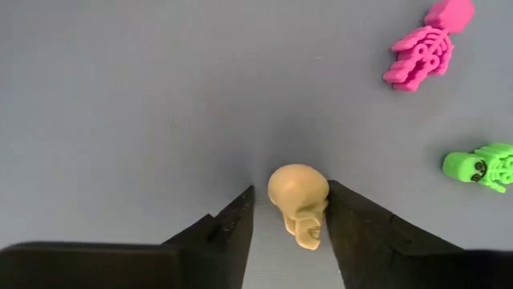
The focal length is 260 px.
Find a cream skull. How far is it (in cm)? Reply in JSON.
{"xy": [298, 188], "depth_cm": 9.2}
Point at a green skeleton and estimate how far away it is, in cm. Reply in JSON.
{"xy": [483, 167], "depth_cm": 10.1}
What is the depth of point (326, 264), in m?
0.118
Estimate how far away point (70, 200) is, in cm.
10.2
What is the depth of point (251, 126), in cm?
10.2
